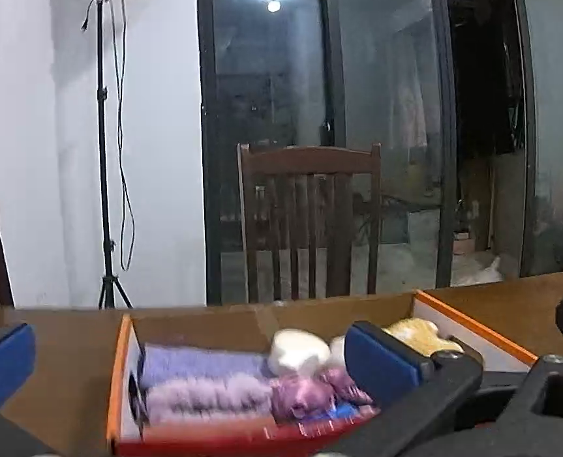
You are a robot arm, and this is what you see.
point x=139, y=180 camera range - 1.88 m.
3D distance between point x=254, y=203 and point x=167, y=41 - 0.91 m.
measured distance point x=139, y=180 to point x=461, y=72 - 2.17 m.
